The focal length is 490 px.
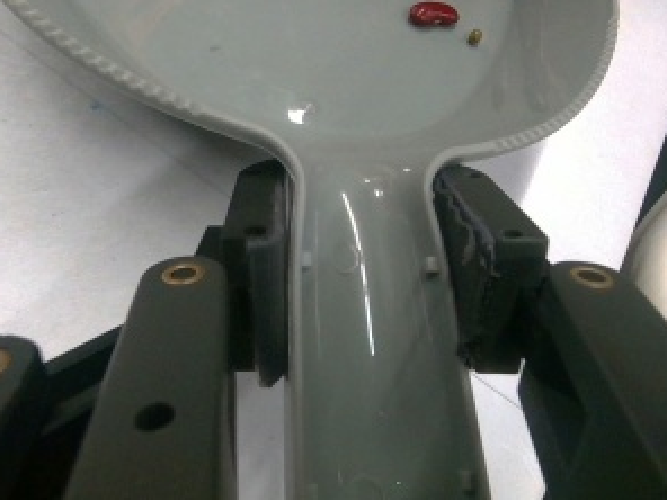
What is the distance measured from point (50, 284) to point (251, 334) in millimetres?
58

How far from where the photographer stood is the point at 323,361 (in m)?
0.083

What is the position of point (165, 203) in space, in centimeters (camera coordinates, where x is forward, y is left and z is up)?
(12.6, 4.4, 1.2)

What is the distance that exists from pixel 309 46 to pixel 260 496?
124 millimetres

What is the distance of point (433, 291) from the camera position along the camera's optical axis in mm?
92

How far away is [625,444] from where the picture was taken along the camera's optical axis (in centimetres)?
5.5

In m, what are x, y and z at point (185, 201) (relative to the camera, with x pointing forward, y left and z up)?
(0.128, 0.039, 0.013)

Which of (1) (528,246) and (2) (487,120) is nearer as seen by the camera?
(1) (528,246)

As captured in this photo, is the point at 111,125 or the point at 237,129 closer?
the point at 237,129

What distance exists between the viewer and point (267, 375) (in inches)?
3.35

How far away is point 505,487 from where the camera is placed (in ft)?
0.420

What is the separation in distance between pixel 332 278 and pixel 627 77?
0.177 metres

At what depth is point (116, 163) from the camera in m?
0.125

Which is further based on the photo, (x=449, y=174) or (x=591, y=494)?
(x=449, y=174)

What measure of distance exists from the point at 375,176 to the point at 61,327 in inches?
3.05

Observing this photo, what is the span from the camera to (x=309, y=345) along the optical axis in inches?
3.31

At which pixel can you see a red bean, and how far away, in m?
[433, 14], 0.163 m

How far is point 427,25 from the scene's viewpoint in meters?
0.164
